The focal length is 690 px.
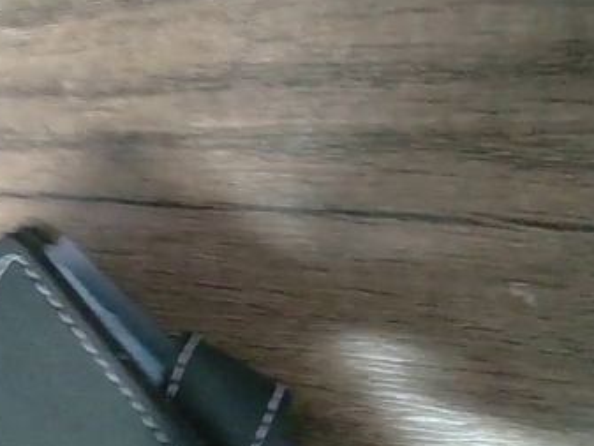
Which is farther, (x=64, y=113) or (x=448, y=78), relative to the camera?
(x=64, y=113)

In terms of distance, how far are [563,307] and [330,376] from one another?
39mm

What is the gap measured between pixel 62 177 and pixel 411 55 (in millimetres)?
68

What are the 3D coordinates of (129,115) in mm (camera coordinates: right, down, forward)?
(-30, -19, 124)

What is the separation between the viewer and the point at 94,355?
0.110 meters

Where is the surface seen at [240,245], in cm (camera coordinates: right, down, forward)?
(-1.0, 0.4, 12.2)

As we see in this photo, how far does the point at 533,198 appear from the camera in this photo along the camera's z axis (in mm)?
106

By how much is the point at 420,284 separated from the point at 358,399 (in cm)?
2.4

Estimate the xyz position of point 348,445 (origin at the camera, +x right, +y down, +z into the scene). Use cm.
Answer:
(0.9, 4.0, 12.4)

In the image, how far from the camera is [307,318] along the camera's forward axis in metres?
0.121

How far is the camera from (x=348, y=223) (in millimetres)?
115

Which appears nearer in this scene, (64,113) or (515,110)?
(515,110)

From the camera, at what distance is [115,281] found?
13.2cm

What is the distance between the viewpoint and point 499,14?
102mm

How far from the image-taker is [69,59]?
0.409 feet

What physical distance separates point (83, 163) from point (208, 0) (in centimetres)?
3.8

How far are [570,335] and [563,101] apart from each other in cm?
3.4

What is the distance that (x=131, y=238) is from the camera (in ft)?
0.423

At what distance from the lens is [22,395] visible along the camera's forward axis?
119 millimetres

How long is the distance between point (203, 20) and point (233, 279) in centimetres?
4.4
